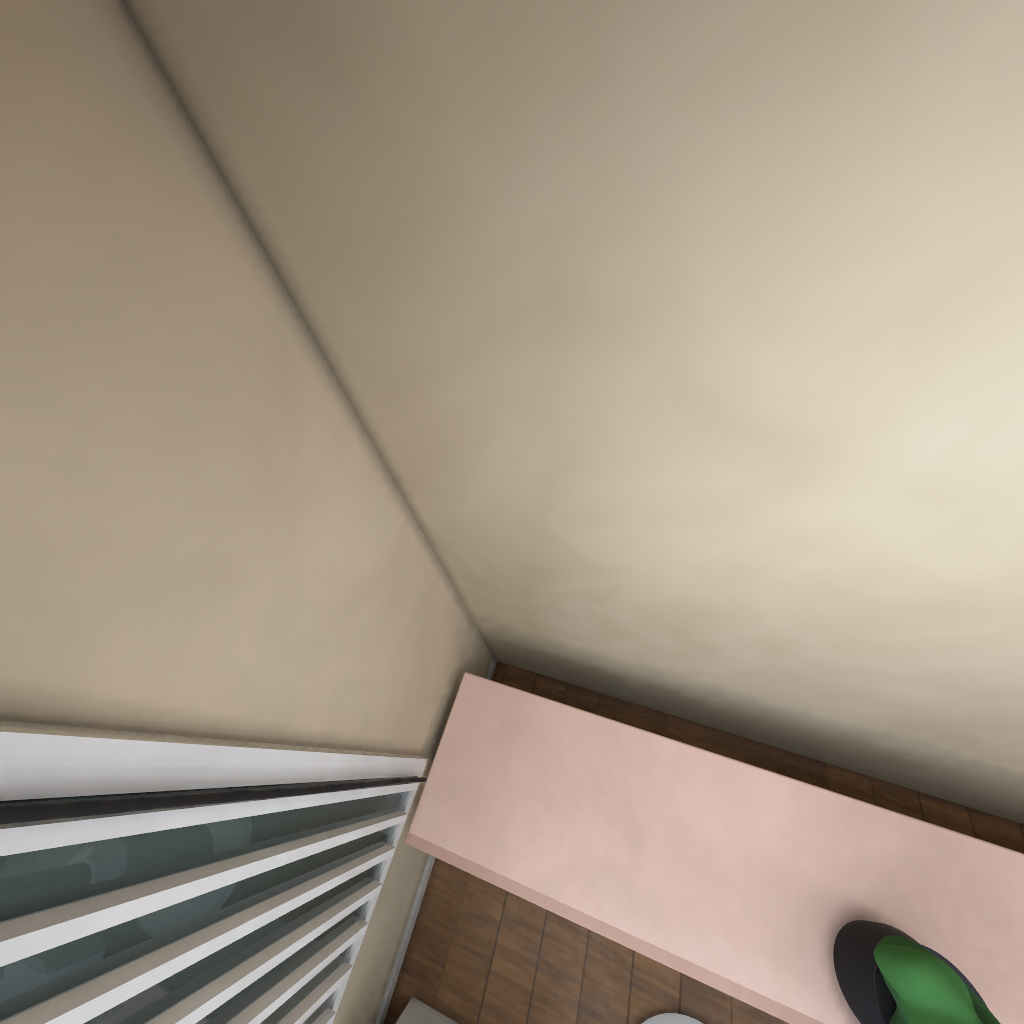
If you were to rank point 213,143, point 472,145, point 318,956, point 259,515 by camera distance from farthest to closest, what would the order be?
1. point 318,956
2. point 259,515
3. point 213,143
4. point 472,145

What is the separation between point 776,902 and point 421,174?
2178mm

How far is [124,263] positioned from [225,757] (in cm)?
72.4

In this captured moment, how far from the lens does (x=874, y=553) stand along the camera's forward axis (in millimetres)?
687

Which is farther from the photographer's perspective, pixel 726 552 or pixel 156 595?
pixel 726 552

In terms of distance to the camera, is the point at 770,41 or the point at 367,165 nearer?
the point at 770,41

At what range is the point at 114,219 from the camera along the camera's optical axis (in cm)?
40.1

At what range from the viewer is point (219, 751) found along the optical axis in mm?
609

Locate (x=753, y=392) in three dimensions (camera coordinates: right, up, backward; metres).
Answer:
(0.333, 0.165, -0.509)

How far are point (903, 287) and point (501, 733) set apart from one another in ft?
5.911

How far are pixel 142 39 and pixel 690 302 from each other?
2.172 feet

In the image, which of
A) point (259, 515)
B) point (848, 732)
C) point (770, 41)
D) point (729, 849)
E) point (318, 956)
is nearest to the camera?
point (770, 41)

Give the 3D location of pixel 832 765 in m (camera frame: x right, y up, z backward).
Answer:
(1.873, -1.482, -2.159)

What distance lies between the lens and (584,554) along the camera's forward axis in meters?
1.019

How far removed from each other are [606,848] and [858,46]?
1.963m

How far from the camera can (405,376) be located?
2.231 ft

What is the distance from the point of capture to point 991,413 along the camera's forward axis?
0.443 metres

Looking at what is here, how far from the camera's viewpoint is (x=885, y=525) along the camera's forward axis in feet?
2.054

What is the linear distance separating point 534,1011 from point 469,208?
3030 millimetres

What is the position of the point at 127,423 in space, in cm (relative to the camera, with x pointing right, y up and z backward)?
(-46.4, 10.7, -44.6)

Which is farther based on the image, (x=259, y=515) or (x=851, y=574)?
(x=851, y=574)

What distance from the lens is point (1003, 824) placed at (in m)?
1.955

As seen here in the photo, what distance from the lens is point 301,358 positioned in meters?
0.658
